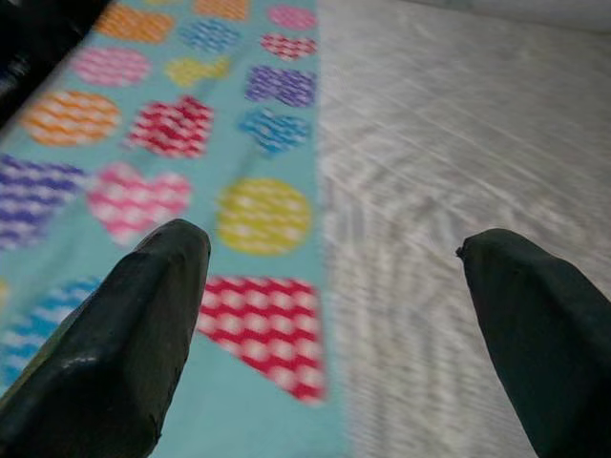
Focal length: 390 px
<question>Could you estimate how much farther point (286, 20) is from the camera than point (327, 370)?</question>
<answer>about 38.7 centimetres</answer>
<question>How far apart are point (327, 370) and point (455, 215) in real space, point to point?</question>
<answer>about 22.4 centimetres</answer>
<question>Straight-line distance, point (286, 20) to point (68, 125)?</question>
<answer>about 42.2 centimetres</answer>
